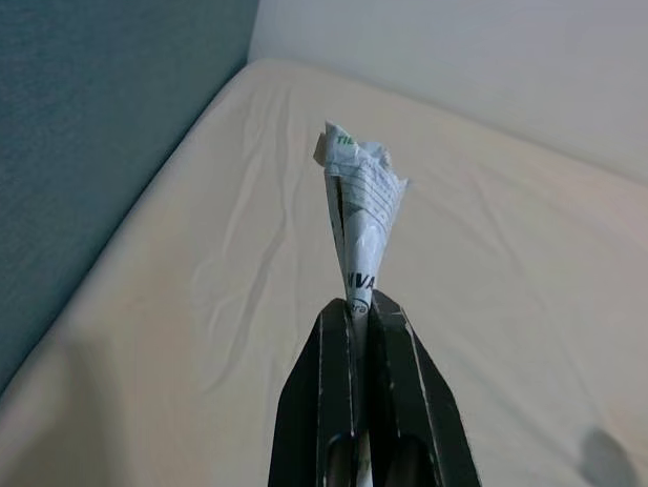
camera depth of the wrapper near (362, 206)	11 cm
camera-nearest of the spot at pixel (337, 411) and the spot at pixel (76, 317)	the spot at pixel (337, 411)
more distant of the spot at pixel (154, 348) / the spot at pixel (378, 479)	the spot at pixel (154, 348)
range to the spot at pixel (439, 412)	7 cm
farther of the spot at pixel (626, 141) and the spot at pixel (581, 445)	the spot at pixel (626, 141)
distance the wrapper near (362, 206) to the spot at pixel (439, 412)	6 cm
